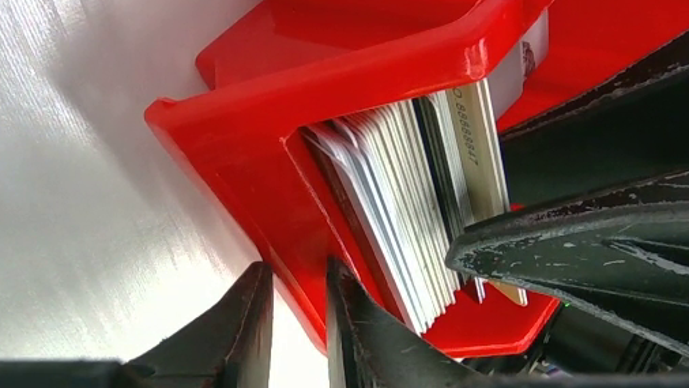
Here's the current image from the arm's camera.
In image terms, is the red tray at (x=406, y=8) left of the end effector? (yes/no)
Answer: no
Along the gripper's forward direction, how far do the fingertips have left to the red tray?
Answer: 1.9 cm
